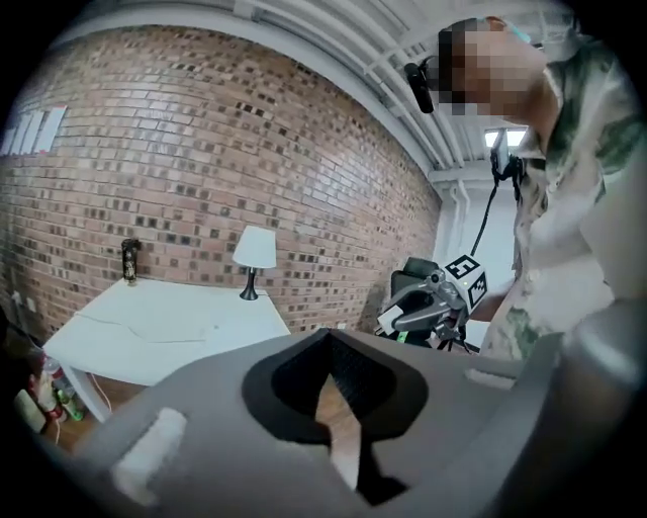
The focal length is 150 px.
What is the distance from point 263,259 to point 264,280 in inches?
10.24

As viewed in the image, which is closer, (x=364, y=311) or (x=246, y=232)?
(x=246, y=232)

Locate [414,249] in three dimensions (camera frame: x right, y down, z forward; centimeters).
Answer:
(121.1, -9.7, 186.8)

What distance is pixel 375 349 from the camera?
77mm

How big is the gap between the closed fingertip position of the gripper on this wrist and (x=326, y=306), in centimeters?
112.1

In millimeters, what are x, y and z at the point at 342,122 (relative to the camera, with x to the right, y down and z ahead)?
(131, -993, 913)

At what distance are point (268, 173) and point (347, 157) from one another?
607 mm

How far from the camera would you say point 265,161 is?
0.72 metres

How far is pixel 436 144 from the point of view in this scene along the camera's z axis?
52.38 inches

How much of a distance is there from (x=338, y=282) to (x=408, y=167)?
1534 millimetres

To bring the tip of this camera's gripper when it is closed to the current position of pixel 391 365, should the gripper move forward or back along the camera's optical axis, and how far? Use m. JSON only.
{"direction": "back", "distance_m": 0.052}

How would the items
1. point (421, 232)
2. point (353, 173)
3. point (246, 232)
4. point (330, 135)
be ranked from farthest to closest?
point (421, 232)
point (353, 173)
point (330, 135)
point (246, 232)

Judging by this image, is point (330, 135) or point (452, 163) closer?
point (330, 135)

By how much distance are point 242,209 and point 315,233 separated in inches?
18.54

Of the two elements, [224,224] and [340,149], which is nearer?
[224,224]

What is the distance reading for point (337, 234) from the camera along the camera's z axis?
1.09m

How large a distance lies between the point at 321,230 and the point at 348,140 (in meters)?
0.72

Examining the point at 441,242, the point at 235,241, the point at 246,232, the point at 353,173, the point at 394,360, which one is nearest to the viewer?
the point at 394,360

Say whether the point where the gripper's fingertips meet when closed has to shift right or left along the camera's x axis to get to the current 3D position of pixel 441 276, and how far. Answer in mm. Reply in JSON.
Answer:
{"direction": "right", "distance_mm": 203}

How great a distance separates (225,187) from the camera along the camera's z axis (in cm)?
64.8

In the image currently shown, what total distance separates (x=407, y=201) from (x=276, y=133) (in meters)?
1.50

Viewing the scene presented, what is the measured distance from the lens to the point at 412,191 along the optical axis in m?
1.60

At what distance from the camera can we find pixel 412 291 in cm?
27.1

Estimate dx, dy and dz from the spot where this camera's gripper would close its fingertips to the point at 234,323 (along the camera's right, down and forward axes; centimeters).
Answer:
(-34.5, 19.5, 38.3)

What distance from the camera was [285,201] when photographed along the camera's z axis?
2.757ft

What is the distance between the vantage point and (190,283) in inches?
24.98

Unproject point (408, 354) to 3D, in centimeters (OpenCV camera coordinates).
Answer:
(4.4, 5.1, 6.5)
